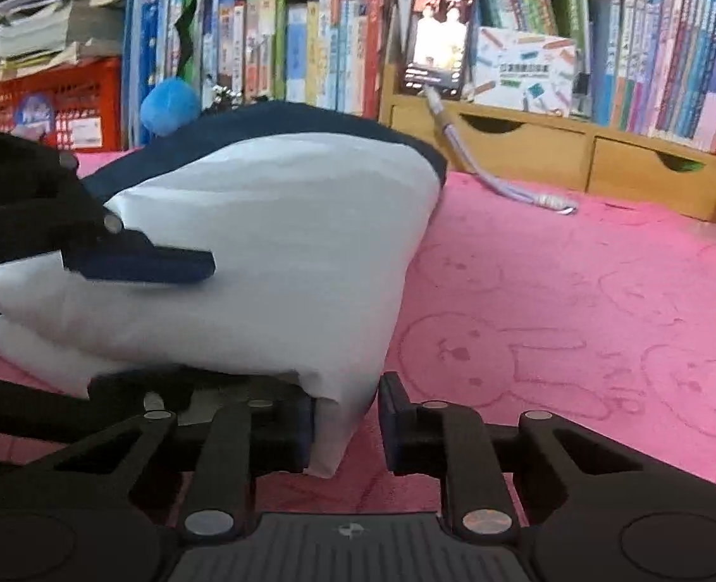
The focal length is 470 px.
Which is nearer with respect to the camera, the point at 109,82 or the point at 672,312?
the point at 672,312

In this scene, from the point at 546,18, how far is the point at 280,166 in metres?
0.443

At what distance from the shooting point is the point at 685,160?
45.1 cm

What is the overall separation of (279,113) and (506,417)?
262 mm

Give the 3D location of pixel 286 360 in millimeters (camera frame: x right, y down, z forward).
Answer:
(-19, 19, 126)

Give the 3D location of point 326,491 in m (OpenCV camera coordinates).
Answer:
(-0.010, 0.066, 0.146)

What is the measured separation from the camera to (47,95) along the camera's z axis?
0.548 m

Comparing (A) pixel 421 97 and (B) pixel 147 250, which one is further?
(A) pixel 421 97

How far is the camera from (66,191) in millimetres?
126

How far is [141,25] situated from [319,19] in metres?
0.240

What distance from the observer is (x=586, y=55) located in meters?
0.463

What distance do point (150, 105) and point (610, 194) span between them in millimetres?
555

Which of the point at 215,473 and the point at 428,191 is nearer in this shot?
the point at 215,473

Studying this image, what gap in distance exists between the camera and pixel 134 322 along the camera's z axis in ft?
0.484

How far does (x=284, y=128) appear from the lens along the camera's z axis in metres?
0.316

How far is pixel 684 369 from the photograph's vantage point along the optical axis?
0.210 meters

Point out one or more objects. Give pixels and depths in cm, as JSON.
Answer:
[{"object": "pink rabbit-patterned cover", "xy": [623, 342], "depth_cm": 23.5}]

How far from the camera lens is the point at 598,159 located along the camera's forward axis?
47.1 cm
